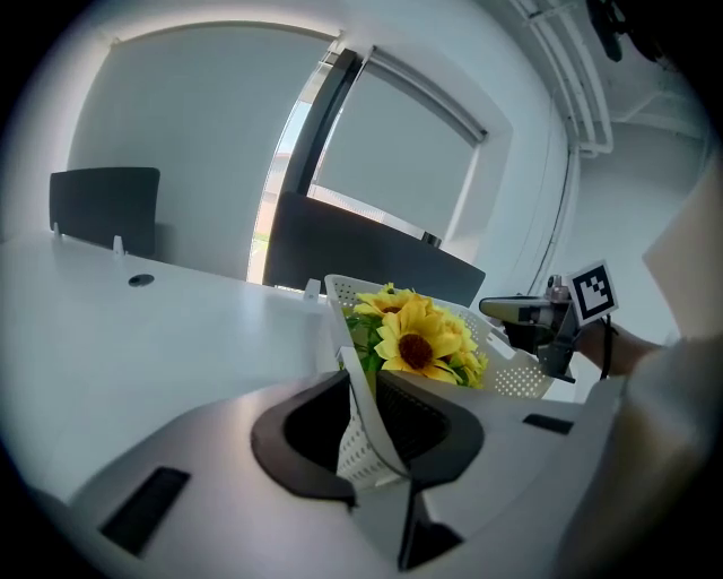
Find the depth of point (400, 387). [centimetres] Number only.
7.8
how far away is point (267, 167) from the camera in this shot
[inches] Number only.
17.0
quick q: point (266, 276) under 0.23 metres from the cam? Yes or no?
no
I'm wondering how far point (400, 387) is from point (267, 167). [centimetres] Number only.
64.3
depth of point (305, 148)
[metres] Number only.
0.508
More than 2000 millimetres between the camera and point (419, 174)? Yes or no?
no
